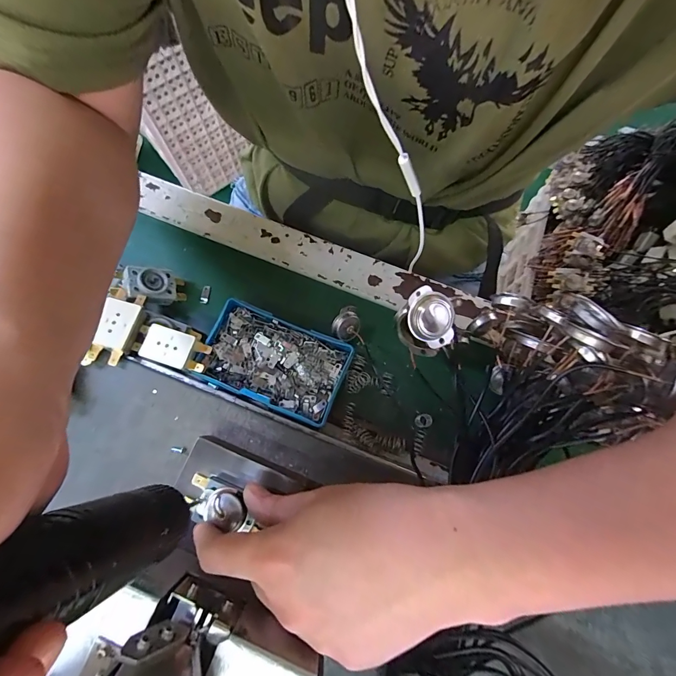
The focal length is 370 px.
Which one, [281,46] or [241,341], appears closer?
[281,46]

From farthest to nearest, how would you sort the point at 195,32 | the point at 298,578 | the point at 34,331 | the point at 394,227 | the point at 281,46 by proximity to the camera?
the point at 394,227, the point at 195,32, the point at 281,46, the point at 298,578, the point at 34,331

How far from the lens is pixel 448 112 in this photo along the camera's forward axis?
0.689 ft

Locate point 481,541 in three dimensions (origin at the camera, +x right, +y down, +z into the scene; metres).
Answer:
(0.058, 0.083, 0.150)

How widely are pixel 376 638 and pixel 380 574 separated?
0.098 feet

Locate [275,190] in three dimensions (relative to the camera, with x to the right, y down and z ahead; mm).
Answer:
(-65, -153, 380)

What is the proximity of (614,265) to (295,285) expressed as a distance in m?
0.587

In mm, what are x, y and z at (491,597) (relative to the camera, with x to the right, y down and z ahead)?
(62, 104, 147)

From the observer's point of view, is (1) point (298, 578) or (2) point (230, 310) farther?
(2) point (230, 310)

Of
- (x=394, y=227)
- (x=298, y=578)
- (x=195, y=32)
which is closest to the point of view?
(x=298, y=578)

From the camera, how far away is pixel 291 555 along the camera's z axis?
170 mm

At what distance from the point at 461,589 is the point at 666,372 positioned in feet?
0.491

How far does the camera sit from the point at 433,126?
224mm

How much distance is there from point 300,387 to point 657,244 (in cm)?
64.8

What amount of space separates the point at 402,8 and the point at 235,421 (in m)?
0.267

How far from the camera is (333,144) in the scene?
279 mm

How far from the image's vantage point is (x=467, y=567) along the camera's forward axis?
0.489 feet

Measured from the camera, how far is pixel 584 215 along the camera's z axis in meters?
0.689

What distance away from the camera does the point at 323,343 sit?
1.021 feet

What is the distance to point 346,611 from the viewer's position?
0.158 meters

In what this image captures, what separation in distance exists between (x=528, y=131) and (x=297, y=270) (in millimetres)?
204

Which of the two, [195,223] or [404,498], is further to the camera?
[195,223]

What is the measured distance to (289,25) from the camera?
0.203m
